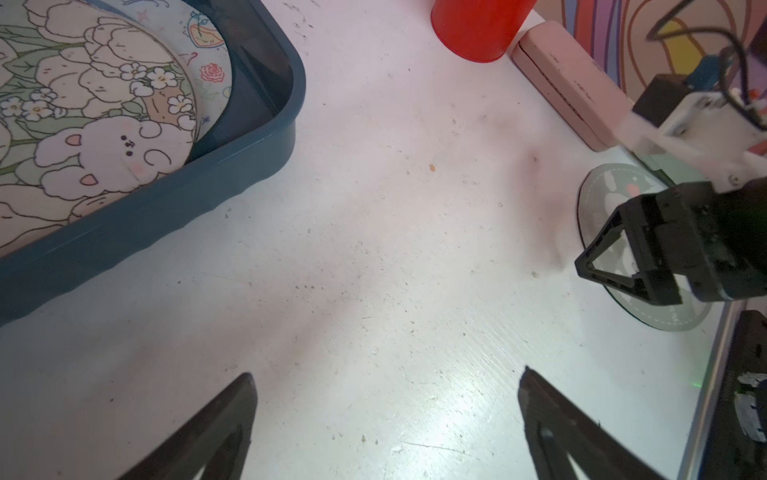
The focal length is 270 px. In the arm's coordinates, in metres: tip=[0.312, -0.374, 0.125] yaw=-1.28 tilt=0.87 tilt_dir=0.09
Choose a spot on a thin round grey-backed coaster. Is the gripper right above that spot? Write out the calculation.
Thin round grey-backed coaster: pixel (613, 182)
Where the gripper would land: (349, 369)
Gap right in the image ≈ 0.294 m
Gap up in the image ≈ 0.178 m
Image right, in the arm's axes = (cos(yaw), sin(yaw)) = (cos(-1.28), sin(-1.28)) = (0.287, -0.958)
Image up, in the arm's axes = (-sin(yaw), cos(yaw)) = (0.958, 0.287)
Move = gap right · image right + gap up · image up = 0.294 · (0.287, -0.958) + 0.178 · (0.958, 0.287) = (0.255, -0.231) m
Goal = tip + move = (0.312, -0.374) + (0.255, -0.231) = (0.567, -0.605) m
Distance to move = √(0.255² + (-0.231)²) = 0.344 m
Lined up (within 0.02 m)? 0.344 ≥ 0.02, so no
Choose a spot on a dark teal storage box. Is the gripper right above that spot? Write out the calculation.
Dark teal storage box: pixel (243, 151)
Where the gripper would land: (349, 369)
Gap right in the image ≈ -0.073 m
Gap up in the image ≈ 0.109 m
Image right, in the arm's axes = (cos(yaw), sin(yaw)) = (cos(-1.28), sin(-1.28)) = (0.287, -0.958)
Image up, in the arm's axes = (-sin(yaw), cos(yaw)) = (0.958, 0.287)
Move = gap right · image right + gap up · image up = -0.073 · (0.287, -0.958) + 0.109 · (0.958, 0.287) = (0.083, 0.101) m
Goal = tip + move = (0.312, -0.374) + (0.083, 0.101) = (0.395, -0.273) m
Distance to move = √(0.083² + 0.101²) = 0.131 m
Lined up (within 0.02 m)? 0.131 ≥ 0.02, so no
